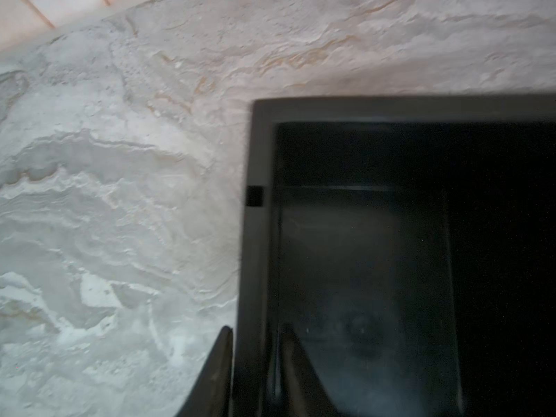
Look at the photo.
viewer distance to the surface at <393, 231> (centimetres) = 14.9
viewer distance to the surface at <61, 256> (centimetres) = 16.7
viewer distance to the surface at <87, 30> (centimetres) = 20.6
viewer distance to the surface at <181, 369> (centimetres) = 14.7
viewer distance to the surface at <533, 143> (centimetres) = 9.5
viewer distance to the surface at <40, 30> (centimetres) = 22.1
